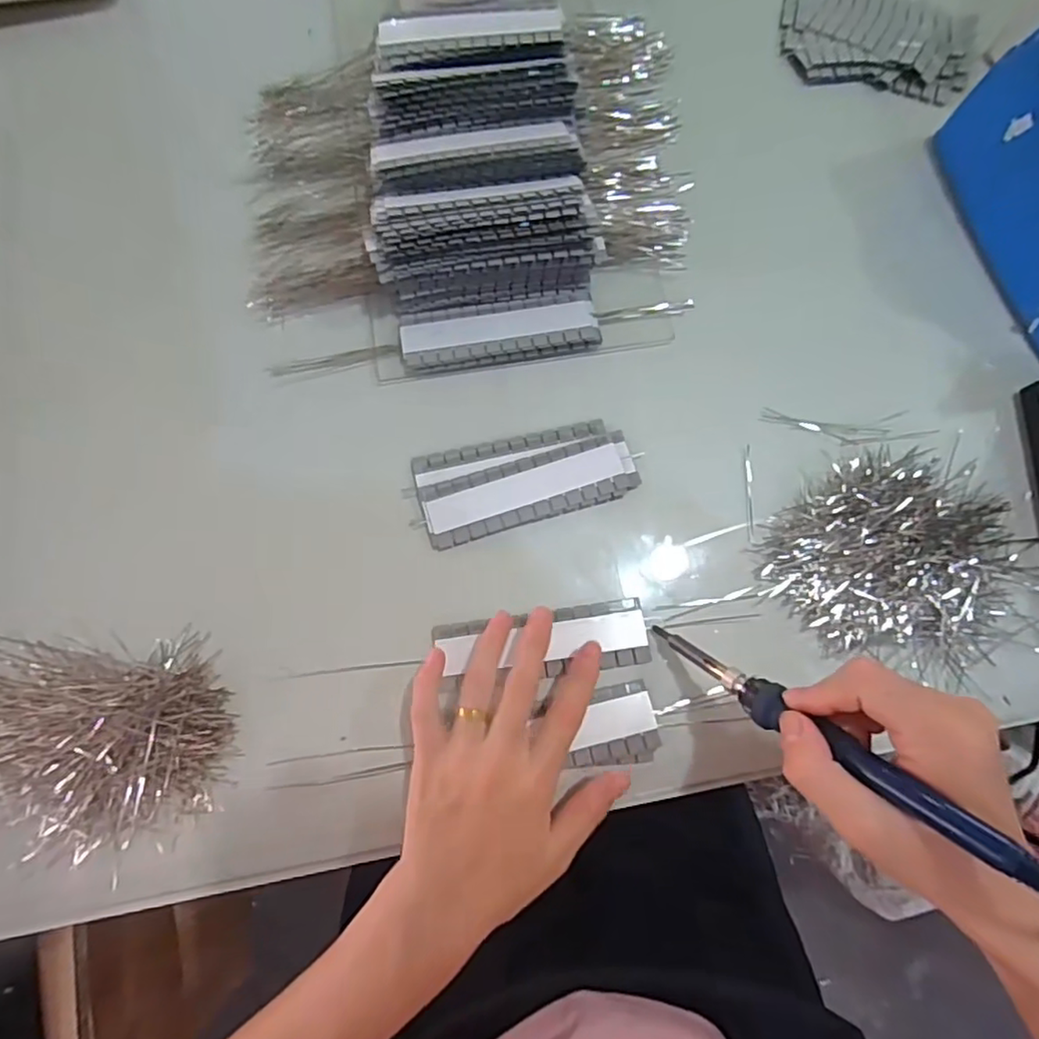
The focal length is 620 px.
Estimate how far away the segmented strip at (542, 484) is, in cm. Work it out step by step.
Endpoints: (423, 523), (633, 458)
Actual size ≈ 13.9 cm
Size in pixels = √((633 − 423)² + (523 − 458)²) = 220 px
Distance from the camera = focal length × actual size / size in pixels = 620 × 13.9 / 220 = 39.2 cm
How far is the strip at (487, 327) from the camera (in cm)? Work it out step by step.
Endpoints: (400, 351), (596, 318)
Actual size ≈ 13.4 cm
Size in pixels = √((596 − 400)² + (351 − 318)²) = 199 px
Distance from the camera = focal length × actual size / size in pixels = 620 × 13.4 / 199 = 41.7 cm
